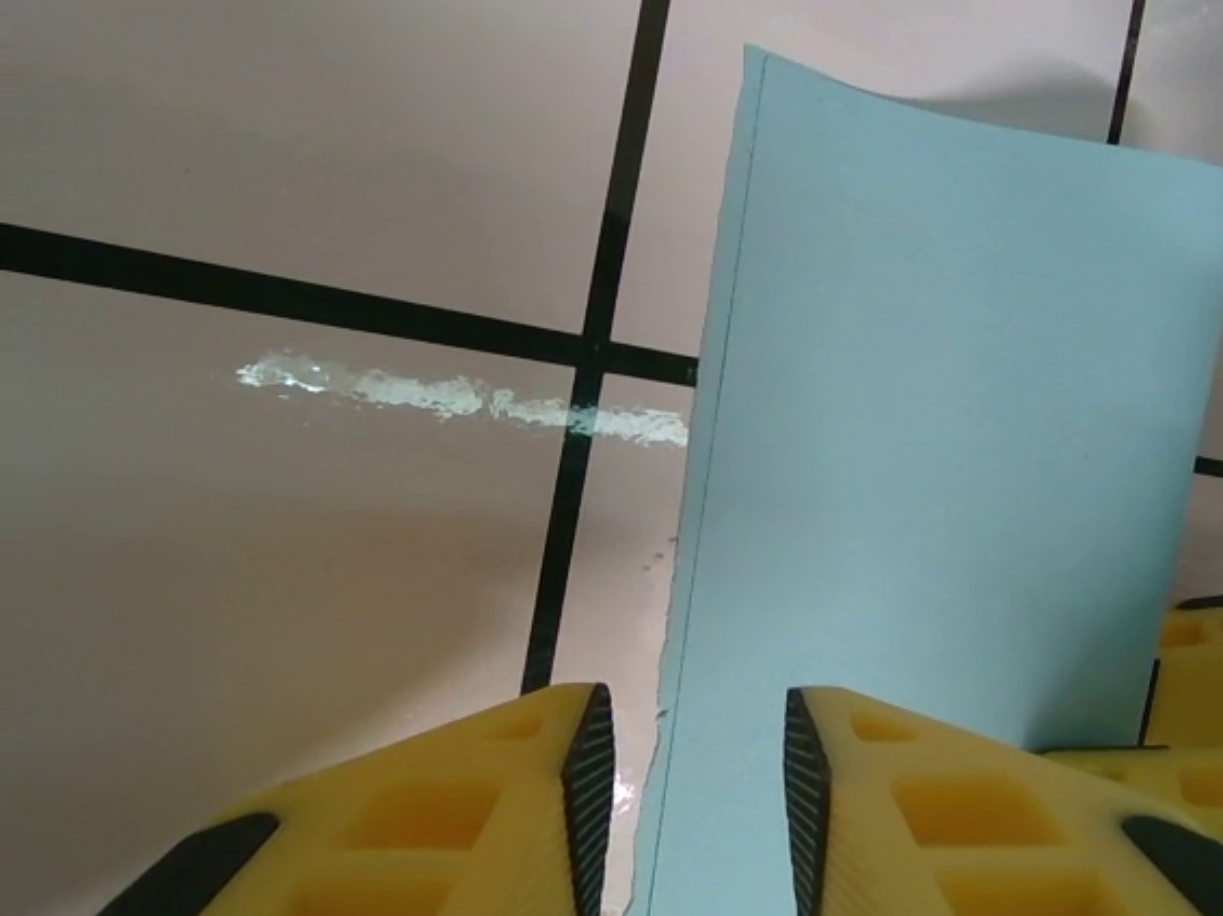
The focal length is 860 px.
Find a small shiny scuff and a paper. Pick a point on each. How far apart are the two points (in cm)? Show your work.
Small shiny scuff: at (454, 398), depth ≈ 9.7 cm
Paper: at (966, 320), depth ≈ 14.3 cm
Gap across the image ≈ 7.5 cm
Depth gap = 14.3 − 9.7 = 4.6 cm
Distance = √(gap across the image² + depth gap²) = √(7.5² + 4.6²) = 8.8 cm
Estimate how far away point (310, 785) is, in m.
0.069
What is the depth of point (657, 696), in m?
0.119
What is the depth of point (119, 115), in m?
0.077
